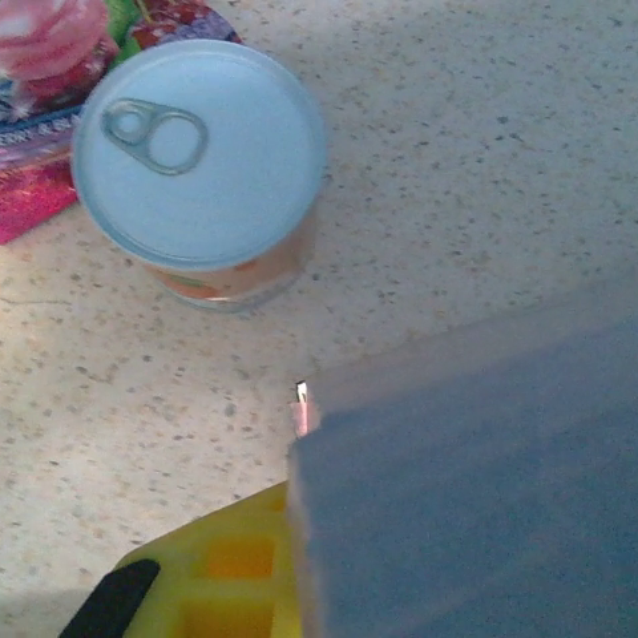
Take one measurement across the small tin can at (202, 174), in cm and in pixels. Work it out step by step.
True size ≈ 7.4 cm
Edge pixels: (133, 255), (290, 74)
Size in the image = √((290 − 133)² + (255 − 74)²) = 240 px
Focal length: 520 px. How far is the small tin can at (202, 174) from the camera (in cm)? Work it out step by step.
Distance from the camera = focal length × true size / size in the image = 520 × 7.4 / 240 = 16.0 cm
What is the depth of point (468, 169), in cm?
22.3
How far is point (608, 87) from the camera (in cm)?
23.3
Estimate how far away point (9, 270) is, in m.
0.210
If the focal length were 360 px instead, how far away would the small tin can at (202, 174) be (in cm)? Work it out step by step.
Distance from the camera = focal length × true size / size in the image = 360 × 7.4 / 240 = 11.1 cm
